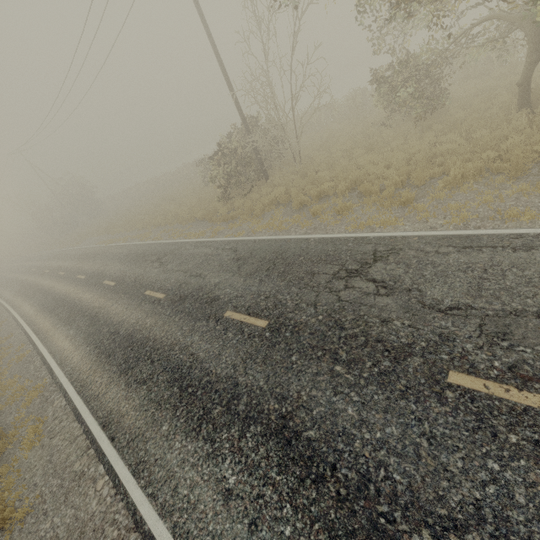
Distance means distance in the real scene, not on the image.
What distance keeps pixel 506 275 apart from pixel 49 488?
31.4 ft

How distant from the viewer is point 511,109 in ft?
32.1

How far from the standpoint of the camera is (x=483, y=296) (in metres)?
4.44

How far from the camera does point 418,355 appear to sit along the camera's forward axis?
4.11 metres

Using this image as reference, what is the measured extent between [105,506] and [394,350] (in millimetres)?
5593

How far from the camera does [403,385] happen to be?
12.7ft

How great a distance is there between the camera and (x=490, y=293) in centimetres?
444

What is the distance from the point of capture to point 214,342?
641 cm

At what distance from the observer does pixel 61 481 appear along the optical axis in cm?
549

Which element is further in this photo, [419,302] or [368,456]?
[419,302]

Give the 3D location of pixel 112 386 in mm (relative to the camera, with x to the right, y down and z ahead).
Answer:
(-3995, 2967, 6855)

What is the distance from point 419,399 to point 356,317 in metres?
1.79

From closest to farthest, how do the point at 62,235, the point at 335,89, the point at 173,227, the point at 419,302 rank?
the point at 419,302
the point at 173,227
the point at 62,235
the point at 335,89

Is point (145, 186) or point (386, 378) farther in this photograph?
point (145, 186)

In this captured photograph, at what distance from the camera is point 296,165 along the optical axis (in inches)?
579

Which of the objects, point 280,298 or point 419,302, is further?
point 280,298

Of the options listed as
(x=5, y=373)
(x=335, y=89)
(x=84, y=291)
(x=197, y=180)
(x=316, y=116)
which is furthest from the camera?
(x=335, y=89)

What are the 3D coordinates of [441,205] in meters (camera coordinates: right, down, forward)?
(4.64, -1.75, 7.30)

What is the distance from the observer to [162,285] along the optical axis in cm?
1031

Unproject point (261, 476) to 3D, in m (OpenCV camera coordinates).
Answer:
(-0.12, 2.90, 3.79)

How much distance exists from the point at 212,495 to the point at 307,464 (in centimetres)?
150

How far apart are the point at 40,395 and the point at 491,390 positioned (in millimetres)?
11407
